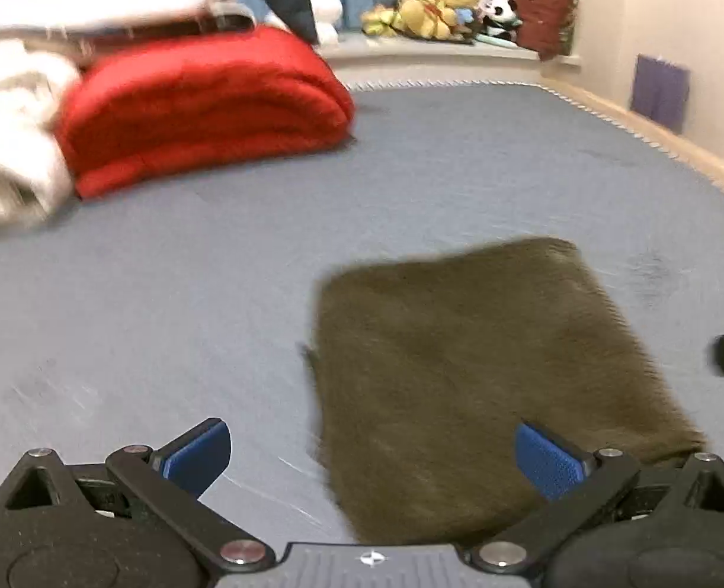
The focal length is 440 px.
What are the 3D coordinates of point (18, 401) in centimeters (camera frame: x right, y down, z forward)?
(-37.7, 11.0, 36.2)

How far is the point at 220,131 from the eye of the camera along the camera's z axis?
0.769m

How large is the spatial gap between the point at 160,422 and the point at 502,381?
294mm

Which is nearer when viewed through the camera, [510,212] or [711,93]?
[510,212]

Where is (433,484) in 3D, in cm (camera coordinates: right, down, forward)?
(4.4, 11.6, 25.0)

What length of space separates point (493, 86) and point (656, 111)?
57.3cm

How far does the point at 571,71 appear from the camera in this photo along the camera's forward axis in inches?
55.09

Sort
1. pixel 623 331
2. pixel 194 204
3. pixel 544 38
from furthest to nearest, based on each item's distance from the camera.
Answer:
pixel 544 38 → pixel 194 204 → pixel 623 331

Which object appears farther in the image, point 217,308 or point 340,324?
point 217,308

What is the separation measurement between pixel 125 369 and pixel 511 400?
0.370 meters

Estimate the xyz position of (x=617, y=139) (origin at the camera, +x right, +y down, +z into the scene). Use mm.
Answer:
(669, -420, 974)

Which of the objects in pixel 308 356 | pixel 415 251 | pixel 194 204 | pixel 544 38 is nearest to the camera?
pixel 308 356

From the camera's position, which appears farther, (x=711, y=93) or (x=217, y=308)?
(x=711, y=93)

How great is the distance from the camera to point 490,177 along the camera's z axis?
74.8 centimetres

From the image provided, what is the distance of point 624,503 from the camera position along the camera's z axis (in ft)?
0.246

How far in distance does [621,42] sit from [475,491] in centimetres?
183.9

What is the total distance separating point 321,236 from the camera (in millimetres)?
597

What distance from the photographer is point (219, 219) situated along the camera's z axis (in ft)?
2.132

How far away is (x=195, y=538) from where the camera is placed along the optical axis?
0.062 meters

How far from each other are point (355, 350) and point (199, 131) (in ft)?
2.068

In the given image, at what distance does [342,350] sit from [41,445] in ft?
1.028

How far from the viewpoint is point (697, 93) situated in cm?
107.0

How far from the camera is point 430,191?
0.706m
